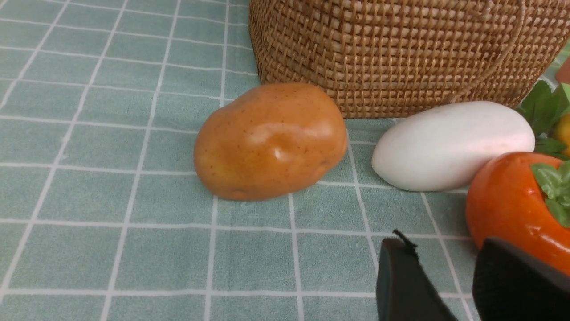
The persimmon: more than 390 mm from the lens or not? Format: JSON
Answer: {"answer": false}
